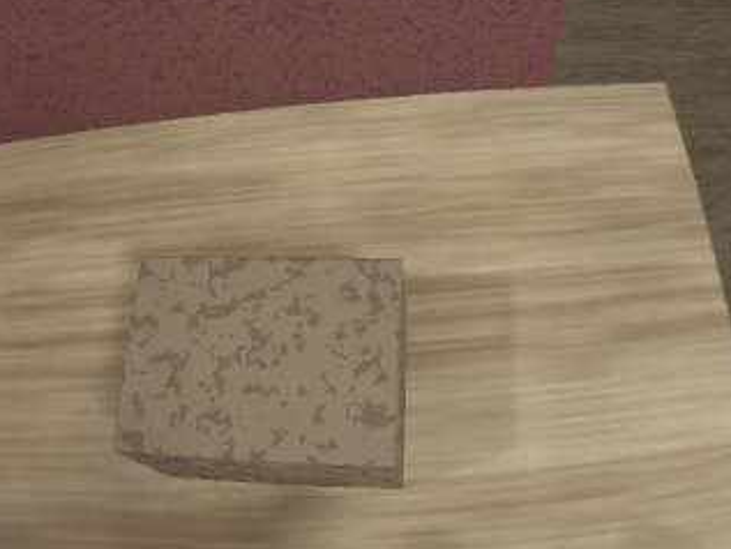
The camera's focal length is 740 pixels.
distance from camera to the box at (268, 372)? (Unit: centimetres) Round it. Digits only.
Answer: 19
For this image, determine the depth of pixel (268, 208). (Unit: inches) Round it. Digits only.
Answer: 11
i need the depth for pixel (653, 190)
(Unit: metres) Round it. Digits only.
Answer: 0.26
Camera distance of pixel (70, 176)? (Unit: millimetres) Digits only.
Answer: 286
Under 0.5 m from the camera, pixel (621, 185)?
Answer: yes
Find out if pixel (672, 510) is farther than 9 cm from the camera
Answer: yes
